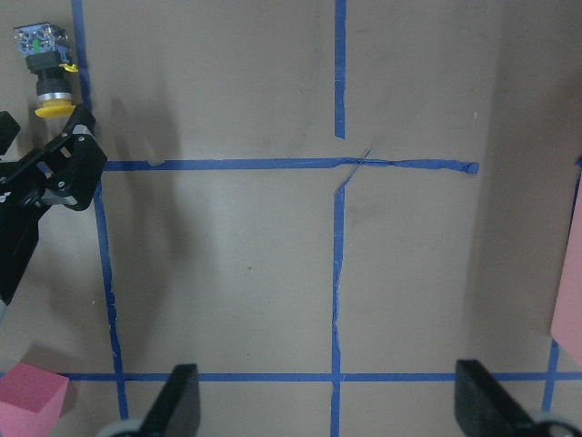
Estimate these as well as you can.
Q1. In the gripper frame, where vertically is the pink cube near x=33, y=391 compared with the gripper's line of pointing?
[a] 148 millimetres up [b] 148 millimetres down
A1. b

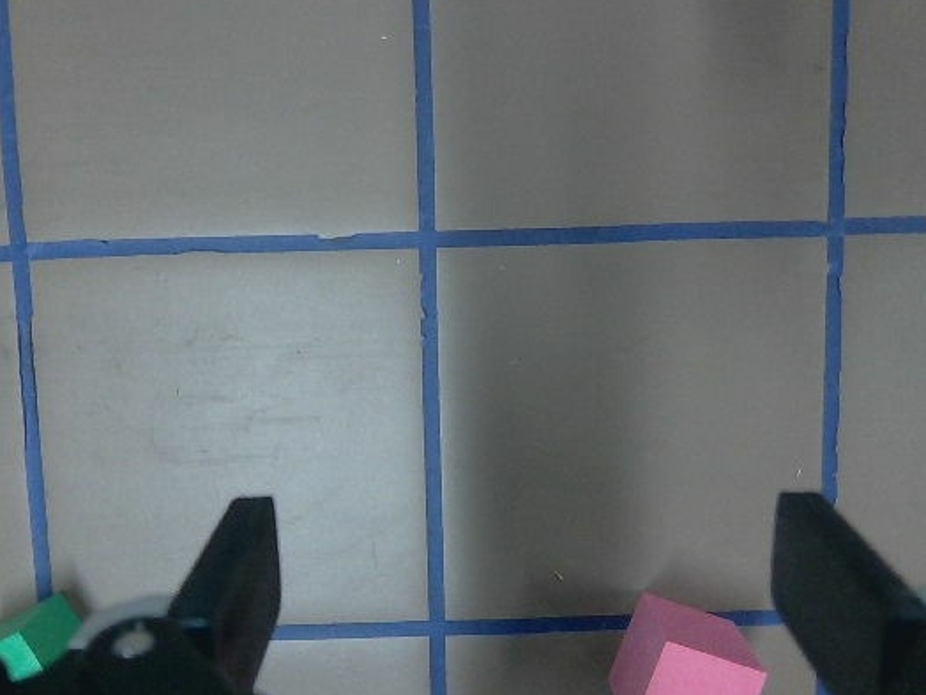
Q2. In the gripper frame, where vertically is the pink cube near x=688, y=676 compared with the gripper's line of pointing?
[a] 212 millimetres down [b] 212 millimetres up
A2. a

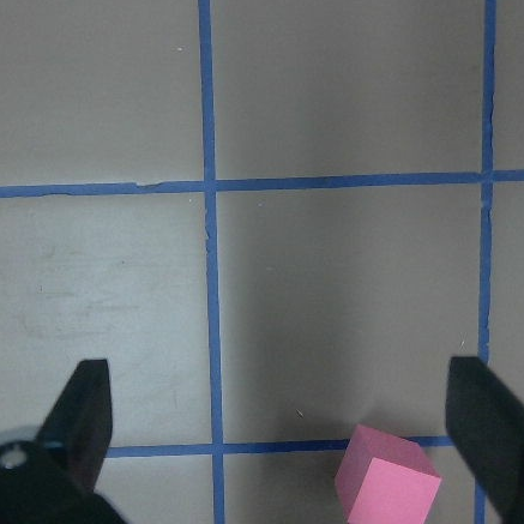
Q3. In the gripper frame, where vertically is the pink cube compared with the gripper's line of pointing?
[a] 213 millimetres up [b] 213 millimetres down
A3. b

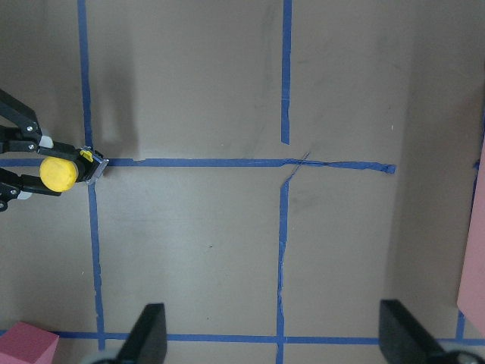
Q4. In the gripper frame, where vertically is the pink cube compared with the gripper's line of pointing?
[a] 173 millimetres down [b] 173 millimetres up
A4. a

